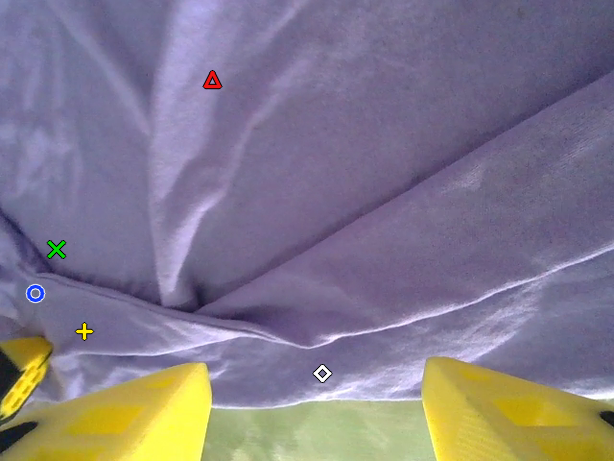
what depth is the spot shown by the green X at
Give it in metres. Looks like 0.277 m.
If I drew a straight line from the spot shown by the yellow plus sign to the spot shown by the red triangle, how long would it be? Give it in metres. Best guess: 0.237 m.
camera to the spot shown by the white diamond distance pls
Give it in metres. Maybe 0.196 m.
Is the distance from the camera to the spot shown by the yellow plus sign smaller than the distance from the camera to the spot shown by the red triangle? No
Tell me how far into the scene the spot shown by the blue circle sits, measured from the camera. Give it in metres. 0.312 m, roughly.
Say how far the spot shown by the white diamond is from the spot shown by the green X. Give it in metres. 0.221 m or so.
